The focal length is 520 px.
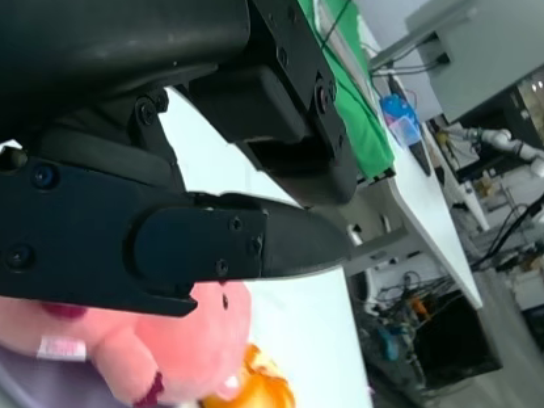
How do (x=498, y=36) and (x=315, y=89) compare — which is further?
(x=498, y=36)

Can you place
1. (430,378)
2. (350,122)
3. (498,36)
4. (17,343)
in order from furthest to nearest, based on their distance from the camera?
1. (430,378)
2. (498,36)
3. (350,122)
4. (17,343)

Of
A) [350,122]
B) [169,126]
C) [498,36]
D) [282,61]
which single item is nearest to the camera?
[282,61]

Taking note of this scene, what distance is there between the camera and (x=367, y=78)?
1372 millimetres

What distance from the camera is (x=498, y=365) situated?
9.842 feet

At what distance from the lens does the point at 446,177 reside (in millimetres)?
3484

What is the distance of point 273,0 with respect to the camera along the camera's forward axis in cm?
11.5

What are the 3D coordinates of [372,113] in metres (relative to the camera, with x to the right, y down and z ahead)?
(0.228, -0.205, 1.177)

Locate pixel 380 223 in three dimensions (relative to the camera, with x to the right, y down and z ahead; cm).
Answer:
(90.2, 16.1, 436.0)

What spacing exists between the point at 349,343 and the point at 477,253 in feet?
8.369

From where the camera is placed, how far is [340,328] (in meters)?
0.752

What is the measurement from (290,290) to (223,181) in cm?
16.4

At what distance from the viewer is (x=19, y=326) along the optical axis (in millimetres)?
256

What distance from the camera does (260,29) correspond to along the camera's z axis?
0.113 m

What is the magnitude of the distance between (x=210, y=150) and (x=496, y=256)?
273.1 cm

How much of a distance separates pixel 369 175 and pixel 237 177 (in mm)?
526

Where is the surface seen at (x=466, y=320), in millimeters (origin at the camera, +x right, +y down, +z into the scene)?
(1157, 696, 3148)

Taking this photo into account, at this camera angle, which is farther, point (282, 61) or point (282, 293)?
point (282, 293)

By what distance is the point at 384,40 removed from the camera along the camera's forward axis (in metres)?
2.358

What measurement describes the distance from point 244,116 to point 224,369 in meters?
0.231

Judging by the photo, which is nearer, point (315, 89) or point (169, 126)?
point (315, 89)

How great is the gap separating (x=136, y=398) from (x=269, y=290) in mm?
366

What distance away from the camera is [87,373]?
1.107 feet
